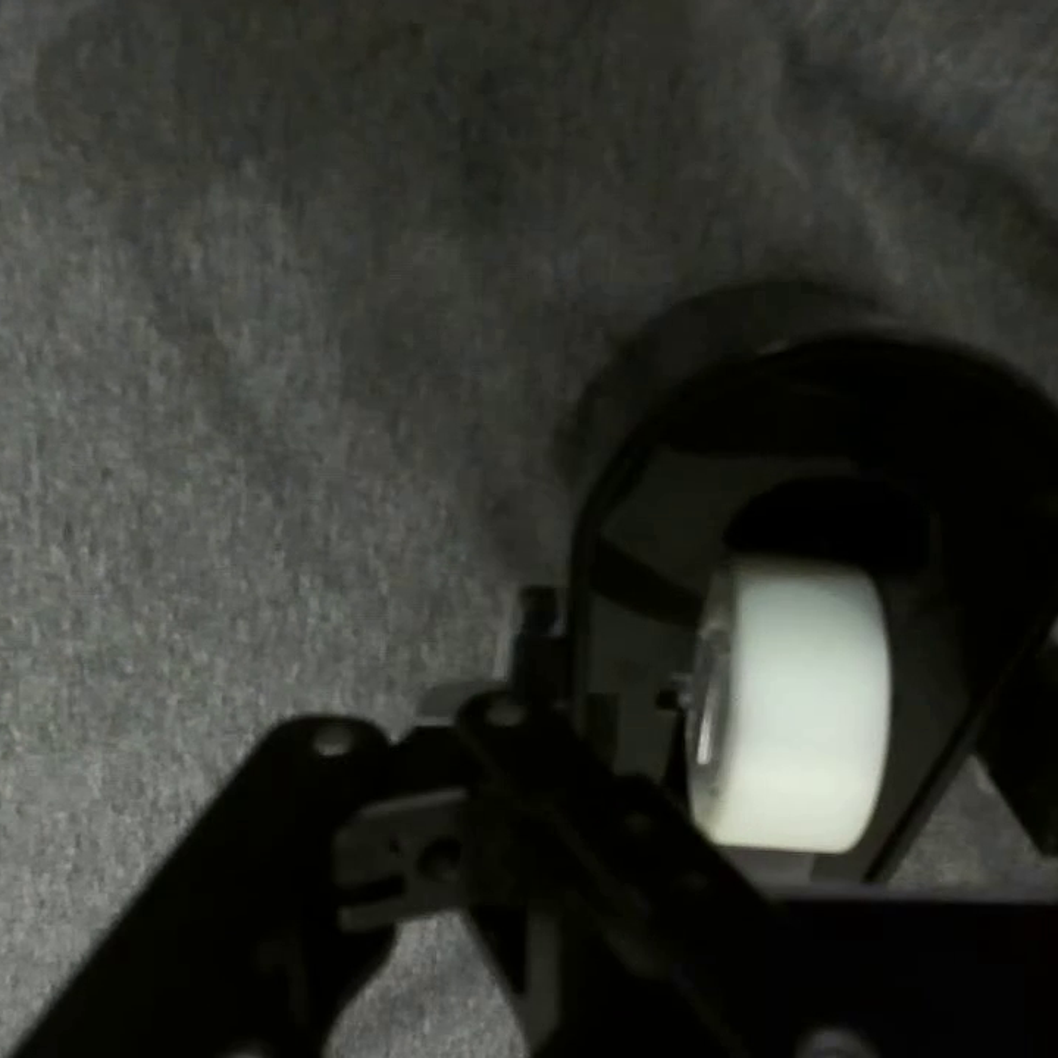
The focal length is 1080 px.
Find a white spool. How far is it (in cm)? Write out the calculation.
Position in the image: (789, 692)
Edge pixels: (778, 848), (801, 561)
Size in the image = sqrt((801 - 778)**2 + (848 - 561)**2) = 288 px
True size ~ 3.9 cm
Distance from the camera = focal length * true size / size in the image = 1080 * 3.9 / 288 = 14.6 cm
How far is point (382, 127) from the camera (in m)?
0.167
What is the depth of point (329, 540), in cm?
19.9
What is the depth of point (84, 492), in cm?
19.5
